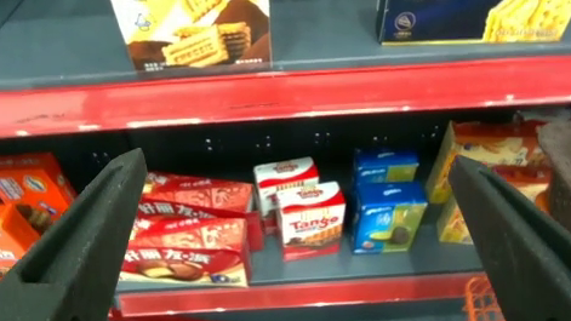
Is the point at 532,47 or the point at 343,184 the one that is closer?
the point at 532,47

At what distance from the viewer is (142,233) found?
0.561m

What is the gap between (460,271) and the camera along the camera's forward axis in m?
0.647

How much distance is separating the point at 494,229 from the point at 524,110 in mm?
681

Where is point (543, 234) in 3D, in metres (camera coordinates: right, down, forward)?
(0.059, 0.017, 0.091)

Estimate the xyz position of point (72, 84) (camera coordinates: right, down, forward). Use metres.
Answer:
(-0.178, -0.064, 0.330)

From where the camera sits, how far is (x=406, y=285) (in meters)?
0.643

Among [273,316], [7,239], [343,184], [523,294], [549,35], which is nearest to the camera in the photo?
[523,294]

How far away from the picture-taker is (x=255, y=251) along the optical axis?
656 mm

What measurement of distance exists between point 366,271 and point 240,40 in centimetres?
45.6

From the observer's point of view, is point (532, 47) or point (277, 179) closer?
point (532, 47)

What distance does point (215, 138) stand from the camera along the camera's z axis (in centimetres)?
74.0

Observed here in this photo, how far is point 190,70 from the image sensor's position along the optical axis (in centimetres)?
32.4

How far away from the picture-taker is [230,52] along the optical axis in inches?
12.48

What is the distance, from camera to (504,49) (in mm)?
353

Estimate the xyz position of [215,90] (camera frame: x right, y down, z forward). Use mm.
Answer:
(-58, -58, 332)

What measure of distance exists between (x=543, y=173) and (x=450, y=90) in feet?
1.065

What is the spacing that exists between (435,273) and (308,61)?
46.3 cm

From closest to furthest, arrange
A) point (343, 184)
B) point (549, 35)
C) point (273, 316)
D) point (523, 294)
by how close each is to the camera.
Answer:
point (523, 294)
point (549, 35)
point (343, 184)
point (273, 316)

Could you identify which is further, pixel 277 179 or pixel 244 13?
pixel 277 179

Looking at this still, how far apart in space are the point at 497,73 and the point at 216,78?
9.36 inches

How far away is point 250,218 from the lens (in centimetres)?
59.8

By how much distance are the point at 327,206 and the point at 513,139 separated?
315mm
